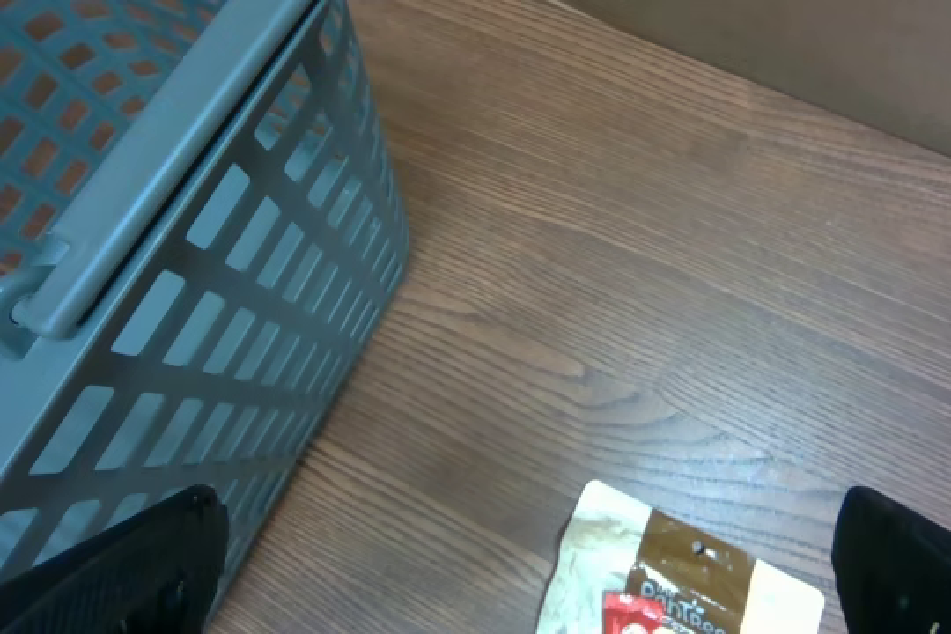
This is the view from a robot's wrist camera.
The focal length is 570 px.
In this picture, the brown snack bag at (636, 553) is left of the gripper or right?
right
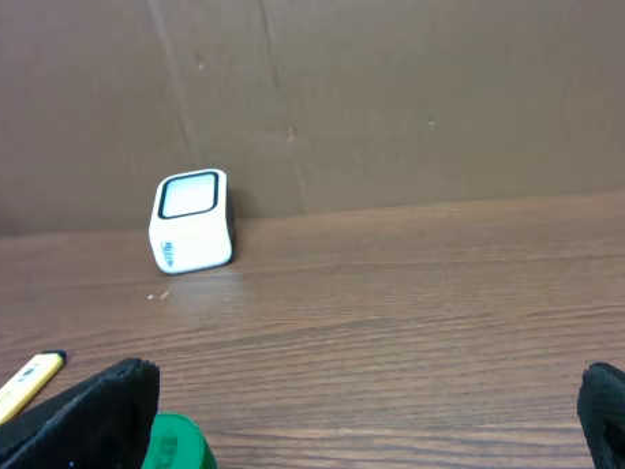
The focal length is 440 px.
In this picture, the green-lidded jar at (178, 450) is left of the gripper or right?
left
